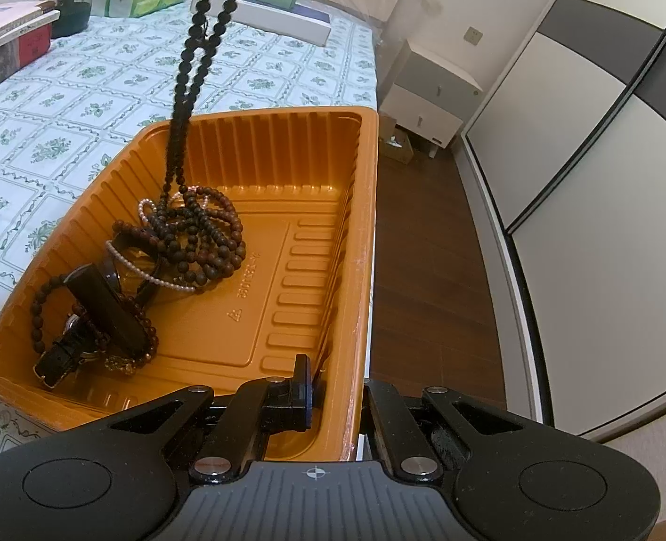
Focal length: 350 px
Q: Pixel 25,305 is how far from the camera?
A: 13.7 centimetres, roughly.
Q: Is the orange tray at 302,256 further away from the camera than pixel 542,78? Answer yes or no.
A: no
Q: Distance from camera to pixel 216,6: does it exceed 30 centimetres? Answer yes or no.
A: yes
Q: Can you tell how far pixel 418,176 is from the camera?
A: I'd estimate 158.4 centimetres.
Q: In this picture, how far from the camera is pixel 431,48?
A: Somewhere near 155.9 centimetres.
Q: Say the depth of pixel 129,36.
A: I'd say 47.6 centimetres.
